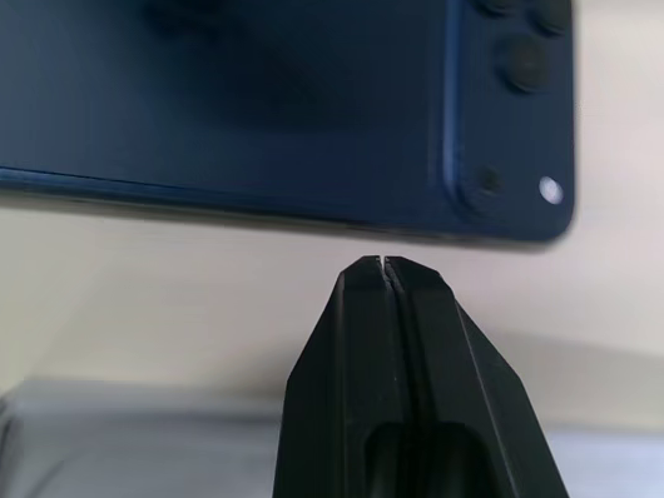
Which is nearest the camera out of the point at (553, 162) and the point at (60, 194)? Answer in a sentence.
Pretty sure it's the point at (60, 194).
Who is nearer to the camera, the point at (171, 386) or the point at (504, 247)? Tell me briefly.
Going with the point at (171, 386).
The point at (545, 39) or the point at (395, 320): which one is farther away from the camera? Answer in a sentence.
The point at (545, 39) is more distant.
